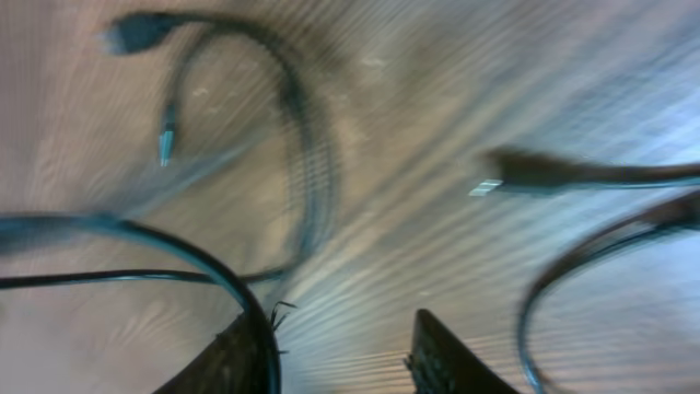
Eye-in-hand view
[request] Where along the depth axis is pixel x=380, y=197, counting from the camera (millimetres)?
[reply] 176 mm
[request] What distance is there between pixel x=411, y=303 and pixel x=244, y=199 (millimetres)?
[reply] 118 mm
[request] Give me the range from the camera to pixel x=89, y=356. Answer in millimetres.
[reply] 614 mm
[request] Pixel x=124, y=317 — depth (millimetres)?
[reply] 426 mm
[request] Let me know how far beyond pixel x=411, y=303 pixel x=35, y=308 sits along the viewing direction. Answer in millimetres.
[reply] 368 mm
